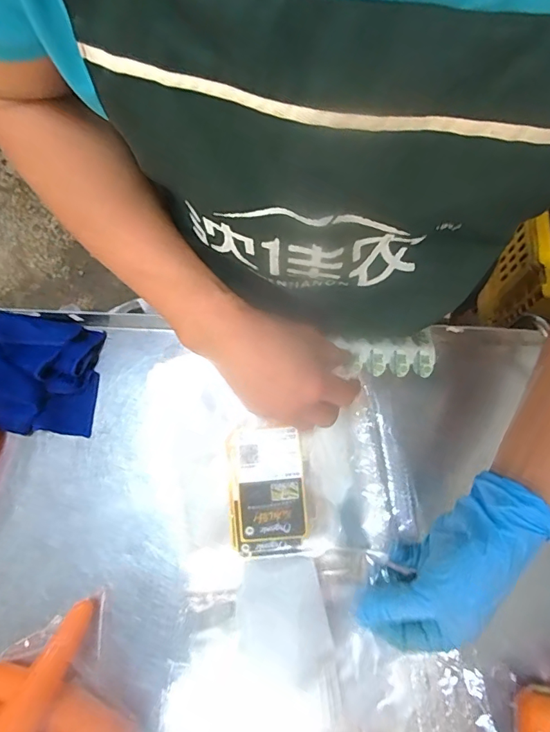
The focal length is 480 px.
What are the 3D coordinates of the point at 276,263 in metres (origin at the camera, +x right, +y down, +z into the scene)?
(0.002, -0.069, 0.313)

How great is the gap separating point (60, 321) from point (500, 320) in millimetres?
565

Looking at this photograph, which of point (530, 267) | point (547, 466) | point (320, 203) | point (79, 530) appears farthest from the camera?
point (530, 267)

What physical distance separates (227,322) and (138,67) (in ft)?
0.54

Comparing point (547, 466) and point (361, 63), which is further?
point (547, 466)

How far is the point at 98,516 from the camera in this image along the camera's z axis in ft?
1.55

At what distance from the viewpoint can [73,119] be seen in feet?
1.01

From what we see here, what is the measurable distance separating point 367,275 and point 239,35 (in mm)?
172

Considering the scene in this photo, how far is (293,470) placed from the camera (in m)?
0.43

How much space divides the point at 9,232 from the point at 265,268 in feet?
4.67

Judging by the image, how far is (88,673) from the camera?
1.447 feet

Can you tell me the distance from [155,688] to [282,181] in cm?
42.5

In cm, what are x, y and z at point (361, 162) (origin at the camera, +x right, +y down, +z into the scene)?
(4.2, -9.8, 22.4)

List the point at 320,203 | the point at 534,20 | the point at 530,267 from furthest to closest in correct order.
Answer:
the point at 530,267, the point at 320,203, the point at 534,20

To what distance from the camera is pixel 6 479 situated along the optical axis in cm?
48.8

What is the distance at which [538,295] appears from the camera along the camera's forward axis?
557 millimetres

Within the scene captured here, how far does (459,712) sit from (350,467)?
19.6 centimetres

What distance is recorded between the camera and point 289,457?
0.43 metres

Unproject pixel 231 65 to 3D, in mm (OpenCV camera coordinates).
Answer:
(-18, -125, 193)

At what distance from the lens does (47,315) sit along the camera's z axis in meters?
0.49

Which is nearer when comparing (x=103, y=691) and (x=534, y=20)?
(x=534, y=20)

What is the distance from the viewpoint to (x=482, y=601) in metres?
0.30

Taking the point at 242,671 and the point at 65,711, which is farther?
the point at 65,711
